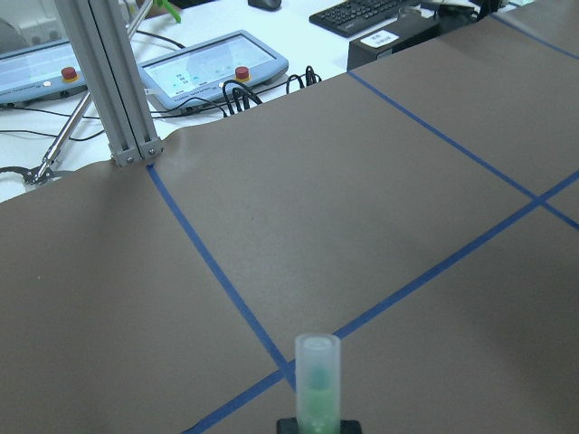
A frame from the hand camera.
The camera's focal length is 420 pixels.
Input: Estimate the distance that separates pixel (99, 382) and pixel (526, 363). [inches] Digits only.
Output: 16.8
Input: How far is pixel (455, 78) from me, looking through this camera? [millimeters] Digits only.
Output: 860
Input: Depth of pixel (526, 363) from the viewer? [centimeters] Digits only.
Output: 42.1
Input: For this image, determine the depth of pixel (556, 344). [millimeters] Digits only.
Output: 436
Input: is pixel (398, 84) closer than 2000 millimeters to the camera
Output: Yes.
